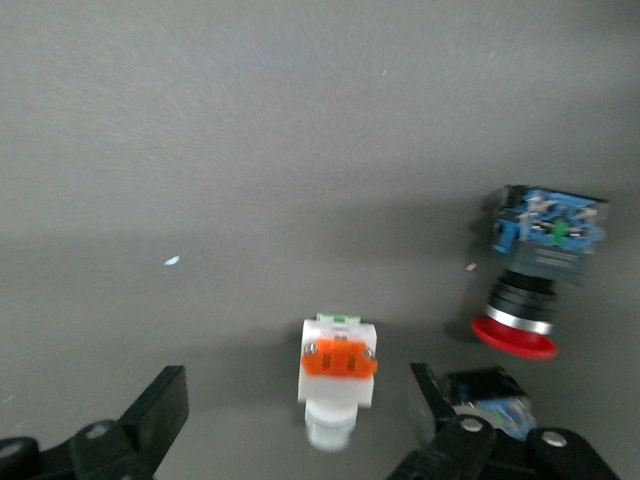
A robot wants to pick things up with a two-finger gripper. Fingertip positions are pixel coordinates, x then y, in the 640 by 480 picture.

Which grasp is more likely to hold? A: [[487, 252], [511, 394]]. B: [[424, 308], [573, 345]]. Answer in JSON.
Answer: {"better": "B", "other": "finger_hits_object"}

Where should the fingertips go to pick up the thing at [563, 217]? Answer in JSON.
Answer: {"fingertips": [[465, 333], [590, 193]]}

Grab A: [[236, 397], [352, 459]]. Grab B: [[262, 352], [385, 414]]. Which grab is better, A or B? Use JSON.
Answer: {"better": "B", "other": "slips"}

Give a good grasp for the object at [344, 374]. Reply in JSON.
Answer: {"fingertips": [[281, 372], [387, 376]]}

